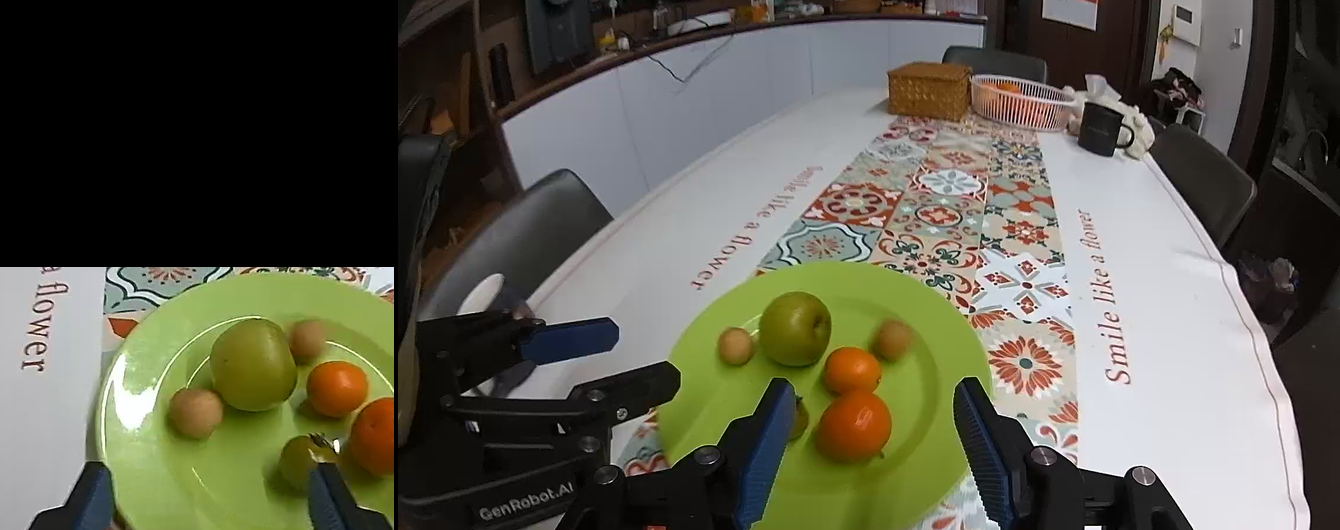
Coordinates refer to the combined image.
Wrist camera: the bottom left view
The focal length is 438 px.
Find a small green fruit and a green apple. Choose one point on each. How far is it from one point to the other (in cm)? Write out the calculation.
Small green fruit: pixel (297, 461), depth ~ 20.3 cm
Green apple: pixel (252, 364), depth ~ 21.6 cm
Offset across the image ~ 5.1 cm
Depth offset = 21.6 - 20.3 = 1.3 cm
Total distance = sqrt(offset across the image**2 + depth offset**2) = sqrt(5.1**2 + 1.3**2) = 5.3 cm
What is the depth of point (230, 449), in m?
0.23
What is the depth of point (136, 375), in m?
0.24
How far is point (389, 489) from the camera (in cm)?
21.2
